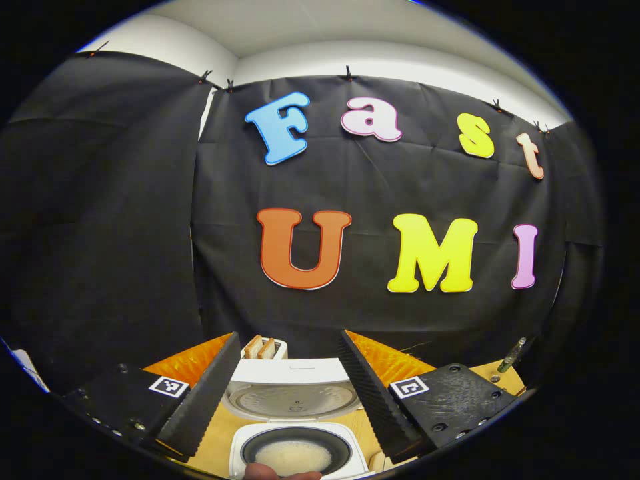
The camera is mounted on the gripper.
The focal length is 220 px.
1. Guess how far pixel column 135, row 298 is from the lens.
46.5cm
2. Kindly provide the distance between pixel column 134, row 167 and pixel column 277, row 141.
52.9cm
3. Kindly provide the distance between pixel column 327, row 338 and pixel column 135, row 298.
67.3cm
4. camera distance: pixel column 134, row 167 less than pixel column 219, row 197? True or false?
True
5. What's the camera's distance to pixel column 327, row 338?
66.7cm
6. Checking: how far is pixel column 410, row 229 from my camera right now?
65.7cm
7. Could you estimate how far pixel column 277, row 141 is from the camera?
71.4cm
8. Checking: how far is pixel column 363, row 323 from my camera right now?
65.8cm
